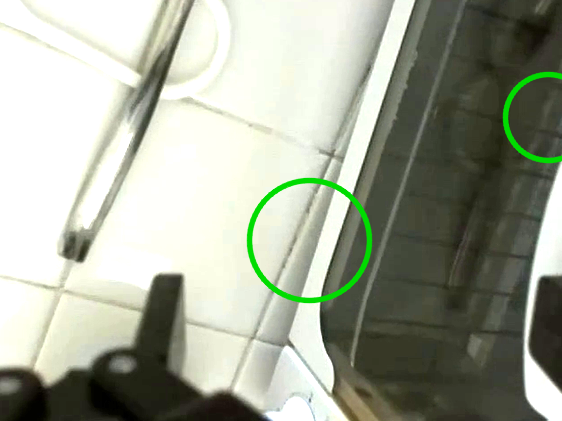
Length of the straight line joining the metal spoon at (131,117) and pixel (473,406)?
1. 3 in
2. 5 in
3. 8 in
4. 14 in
3.
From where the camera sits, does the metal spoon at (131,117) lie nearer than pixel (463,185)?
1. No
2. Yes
2.
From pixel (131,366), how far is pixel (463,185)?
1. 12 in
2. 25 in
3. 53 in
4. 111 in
1.
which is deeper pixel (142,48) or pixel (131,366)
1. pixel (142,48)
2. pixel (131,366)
1.
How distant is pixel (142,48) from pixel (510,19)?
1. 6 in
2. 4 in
1.
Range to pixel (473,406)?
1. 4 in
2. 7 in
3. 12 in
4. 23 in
3.
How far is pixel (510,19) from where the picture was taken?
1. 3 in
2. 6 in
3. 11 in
3.
